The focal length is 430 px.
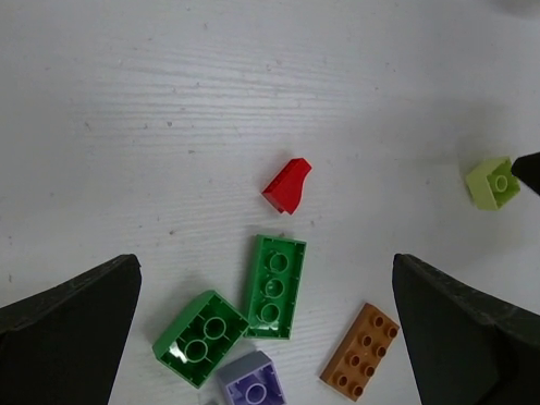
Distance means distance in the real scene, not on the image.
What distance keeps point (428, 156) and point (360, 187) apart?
2.61 inches

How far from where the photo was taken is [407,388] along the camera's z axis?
0.324 meters

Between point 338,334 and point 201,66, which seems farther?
point 338,334

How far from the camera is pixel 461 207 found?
1.114ft

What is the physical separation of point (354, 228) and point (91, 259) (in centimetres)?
17.1

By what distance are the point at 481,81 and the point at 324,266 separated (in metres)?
0.203

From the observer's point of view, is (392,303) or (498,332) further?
(392,303)

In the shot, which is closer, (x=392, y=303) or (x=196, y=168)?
(x=196, y=168)

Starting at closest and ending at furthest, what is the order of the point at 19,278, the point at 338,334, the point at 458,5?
the point at 19,278 < the point at 338,334 < the point at 458,5

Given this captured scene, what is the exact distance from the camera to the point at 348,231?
298mm

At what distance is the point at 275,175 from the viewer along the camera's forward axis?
10.81 inches

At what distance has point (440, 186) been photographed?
1.083 ft

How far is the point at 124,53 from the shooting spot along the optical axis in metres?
0.237

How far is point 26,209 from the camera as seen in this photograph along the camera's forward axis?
22.0 cm

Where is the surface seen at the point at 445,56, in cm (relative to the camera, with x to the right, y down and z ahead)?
(13.6, -11.3, 32.8)

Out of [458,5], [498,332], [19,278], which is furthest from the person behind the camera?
[458,5]

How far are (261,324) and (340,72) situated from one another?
175 mm

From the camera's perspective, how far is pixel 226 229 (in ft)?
0.862

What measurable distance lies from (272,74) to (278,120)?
2.9cm

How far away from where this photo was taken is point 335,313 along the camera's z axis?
0.296 m

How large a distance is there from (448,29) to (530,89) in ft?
0.346

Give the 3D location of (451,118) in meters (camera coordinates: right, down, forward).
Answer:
(0.142, -0.066, 0.332)

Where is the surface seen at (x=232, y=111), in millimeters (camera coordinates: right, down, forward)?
(-23, -55, 262)
